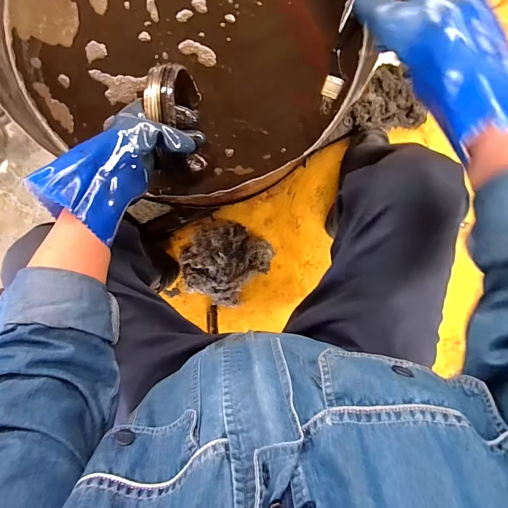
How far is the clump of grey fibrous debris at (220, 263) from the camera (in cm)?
82.9
